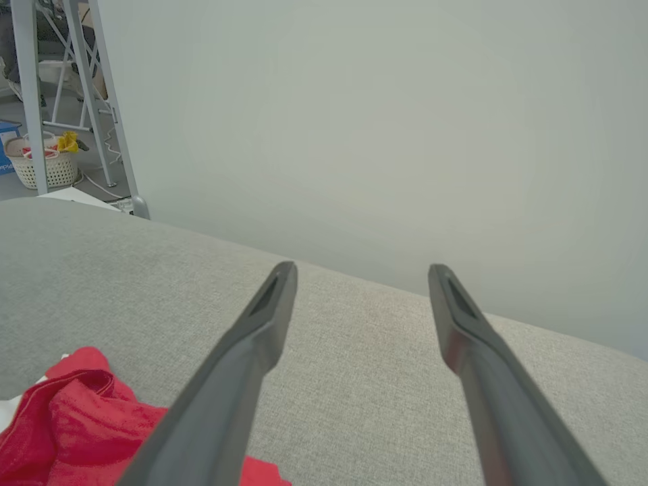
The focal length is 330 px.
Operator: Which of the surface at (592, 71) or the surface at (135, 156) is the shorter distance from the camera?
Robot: That's the surface at (592, 71).
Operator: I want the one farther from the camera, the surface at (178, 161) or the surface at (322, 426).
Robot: The surface at (178, 161), by depth.
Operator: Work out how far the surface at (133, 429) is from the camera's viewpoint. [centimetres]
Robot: I'd estimate 20.8 centimetres.
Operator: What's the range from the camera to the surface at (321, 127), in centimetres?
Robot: 58.3 centimetres, roughly.
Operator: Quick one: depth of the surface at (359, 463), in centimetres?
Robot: Somewhere near 24.8 centimetres.
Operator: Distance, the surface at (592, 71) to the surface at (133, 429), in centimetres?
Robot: About 59.7 centimetres.
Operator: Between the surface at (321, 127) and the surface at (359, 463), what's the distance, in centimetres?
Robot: Best guess: 50.0 centimetres.
